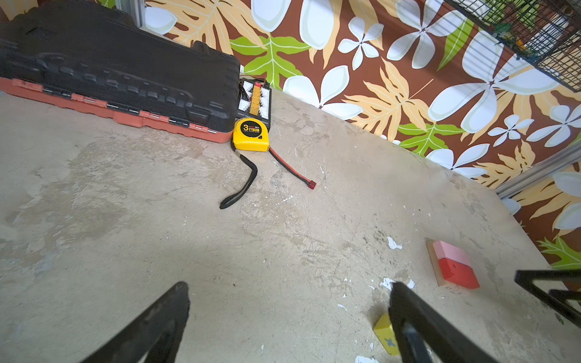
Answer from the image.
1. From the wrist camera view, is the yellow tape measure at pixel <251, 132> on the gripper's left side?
Yep
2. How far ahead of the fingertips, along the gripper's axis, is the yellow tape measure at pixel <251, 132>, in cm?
26.9cm
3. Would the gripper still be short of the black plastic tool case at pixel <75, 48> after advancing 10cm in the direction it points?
Yep
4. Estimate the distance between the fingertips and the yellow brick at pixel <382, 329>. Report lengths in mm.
212mm
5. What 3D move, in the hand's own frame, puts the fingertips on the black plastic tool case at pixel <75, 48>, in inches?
Left 10.0in, up 4.3in, forward 8.9in
